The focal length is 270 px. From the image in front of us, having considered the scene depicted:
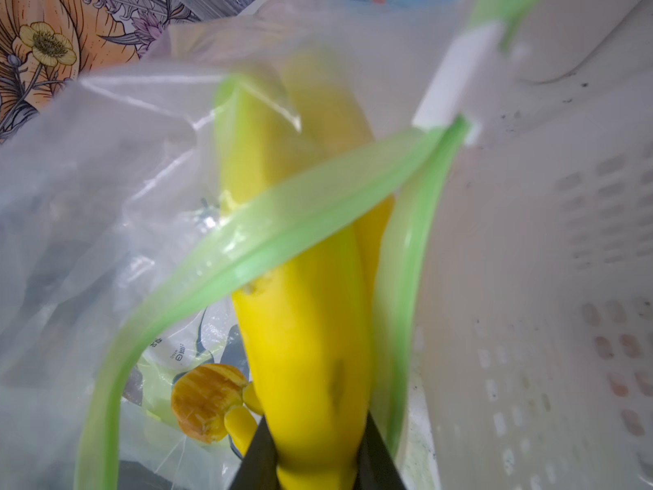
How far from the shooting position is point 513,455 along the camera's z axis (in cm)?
15.9

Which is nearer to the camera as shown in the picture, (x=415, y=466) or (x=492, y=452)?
(x=492, y=452)

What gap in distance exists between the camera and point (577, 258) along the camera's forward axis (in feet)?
0.514

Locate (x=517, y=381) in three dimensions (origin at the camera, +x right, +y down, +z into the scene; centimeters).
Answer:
(11.3, 7.6, 16.4)

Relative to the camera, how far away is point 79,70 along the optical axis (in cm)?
47.4

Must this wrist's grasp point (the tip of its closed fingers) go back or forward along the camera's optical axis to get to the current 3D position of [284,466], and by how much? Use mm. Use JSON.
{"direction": "back", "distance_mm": 30}

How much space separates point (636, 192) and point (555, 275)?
0.052 m

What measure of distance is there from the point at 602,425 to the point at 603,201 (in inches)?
4.25

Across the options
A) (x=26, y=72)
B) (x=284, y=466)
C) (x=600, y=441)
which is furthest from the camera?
(x=26, y=72)

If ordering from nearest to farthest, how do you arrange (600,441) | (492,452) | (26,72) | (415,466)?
(600,441)
(492,452)
(415,466)
(26,72)

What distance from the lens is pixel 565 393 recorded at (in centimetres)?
15.0

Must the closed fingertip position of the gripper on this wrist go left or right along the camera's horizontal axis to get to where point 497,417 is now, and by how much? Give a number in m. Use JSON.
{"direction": "right", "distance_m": 0.107}

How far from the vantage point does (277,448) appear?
0.066 m

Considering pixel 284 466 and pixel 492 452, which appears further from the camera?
pixel 492 452

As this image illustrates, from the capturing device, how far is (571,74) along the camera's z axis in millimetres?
175

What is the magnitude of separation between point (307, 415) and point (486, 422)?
164 millimetres

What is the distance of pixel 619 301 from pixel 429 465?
14.5cm

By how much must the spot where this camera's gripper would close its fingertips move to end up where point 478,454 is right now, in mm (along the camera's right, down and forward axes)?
(98, 67, 76)

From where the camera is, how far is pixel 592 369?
0.475 feet

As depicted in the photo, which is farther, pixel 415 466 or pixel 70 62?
pixel 70 62

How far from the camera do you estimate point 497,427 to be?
16.6 centimetres

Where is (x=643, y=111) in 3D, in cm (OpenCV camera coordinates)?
(16.7, -6.6, 15.4)

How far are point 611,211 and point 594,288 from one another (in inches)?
1.54

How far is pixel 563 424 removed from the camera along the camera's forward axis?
0.487 ft

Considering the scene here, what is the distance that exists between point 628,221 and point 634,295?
0.035 meters

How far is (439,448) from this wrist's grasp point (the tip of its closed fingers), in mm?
142

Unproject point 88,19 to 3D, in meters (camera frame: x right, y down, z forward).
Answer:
(-0.413, -0.364, 0.475)
